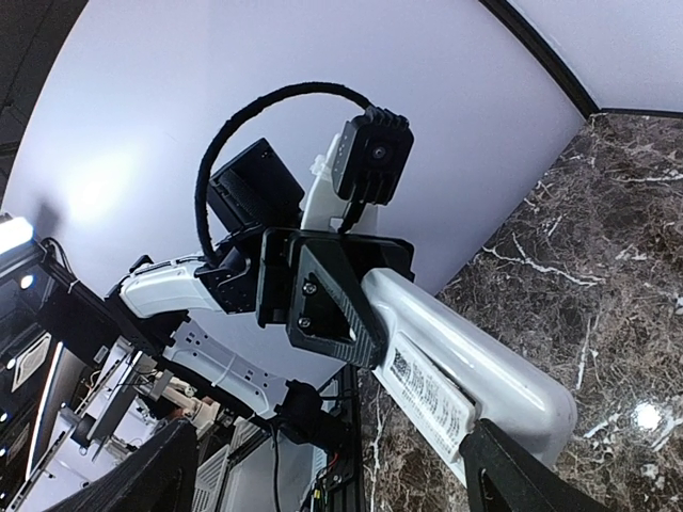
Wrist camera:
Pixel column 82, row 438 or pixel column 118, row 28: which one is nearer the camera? Pixel column 118, row 28.
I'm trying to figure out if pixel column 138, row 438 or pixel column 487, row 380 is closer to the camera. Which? Pixel column 487, row 380.
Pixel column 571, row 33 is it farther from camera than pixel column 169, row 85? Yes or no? No.
